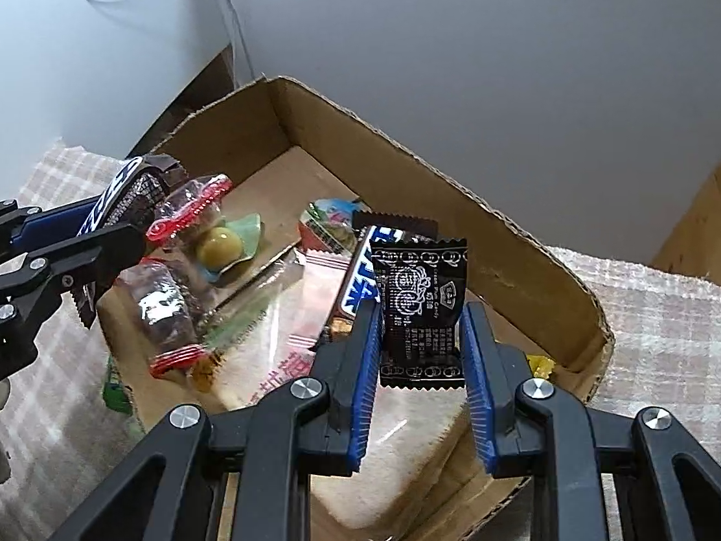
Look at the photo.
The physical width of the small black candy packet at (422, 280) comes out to 23 millimeters.
